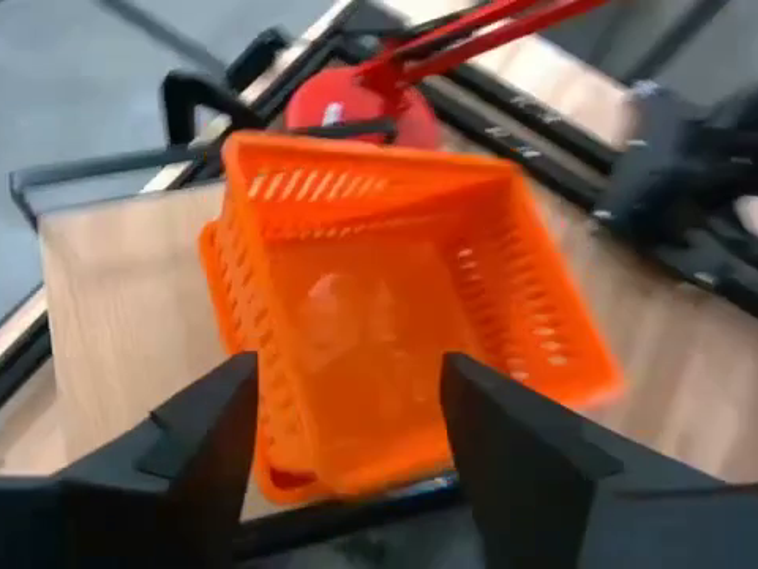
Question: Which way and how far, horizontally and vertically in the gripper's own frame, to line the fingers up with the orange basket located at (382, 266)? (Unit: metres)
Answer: right 0.030 metres and down 0.033 metres

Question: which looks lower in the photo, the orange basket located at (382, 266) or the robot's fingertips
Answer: the robot's fingertips

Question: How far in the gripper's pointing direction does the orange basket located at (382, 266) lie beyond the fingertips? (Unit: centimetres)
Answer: 18.4 centimetres

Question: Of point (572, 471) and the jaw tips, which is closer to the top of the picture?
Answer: the jaw tips

